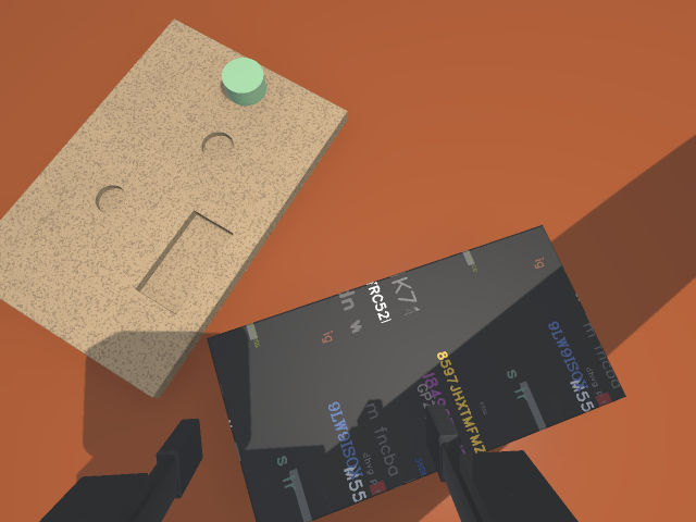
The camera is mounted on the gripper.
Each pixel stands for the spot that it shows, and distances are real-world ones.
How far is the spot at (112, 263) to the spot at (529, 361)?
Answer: Approx. 209mm.
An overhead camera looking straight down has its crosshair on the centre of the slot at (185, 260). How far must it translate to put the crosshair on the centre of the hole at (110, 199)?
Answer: Approx. 56mm.
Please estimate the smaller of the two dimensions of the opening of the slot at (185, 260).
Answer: Approx. 26mm.
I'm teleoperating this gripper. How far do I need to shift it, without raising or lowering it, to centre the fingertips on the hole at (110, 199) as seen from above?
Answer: Approx. 162mm.
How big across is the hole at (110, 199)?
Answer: Approx. 17mm.
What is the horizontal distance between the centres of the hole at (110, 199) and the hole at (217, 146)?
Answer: Approx. 65mm.
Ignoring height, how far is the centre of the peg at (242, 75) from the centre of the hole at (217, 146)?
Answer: Approx. 41mm.
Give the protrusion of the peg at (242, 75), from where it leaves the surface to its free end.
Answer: Approx. 12mm.
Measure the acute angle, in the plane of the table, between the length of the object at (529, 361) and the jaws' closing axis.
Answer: Approx. 16°.
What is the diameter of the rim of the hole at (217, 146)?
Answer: Approx. 18mm.
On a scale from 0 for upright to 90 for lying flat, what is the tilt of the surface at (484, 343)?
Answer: Approx. 90°.
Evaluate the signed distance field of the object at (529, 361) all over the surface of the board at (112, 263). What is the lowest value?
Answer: Approx. 20mm.
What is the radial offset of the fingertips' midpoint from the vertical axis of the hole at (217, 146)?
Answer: Approx. 158mm.
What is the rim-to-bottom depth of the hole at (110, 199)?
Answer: Approx. 4mm.
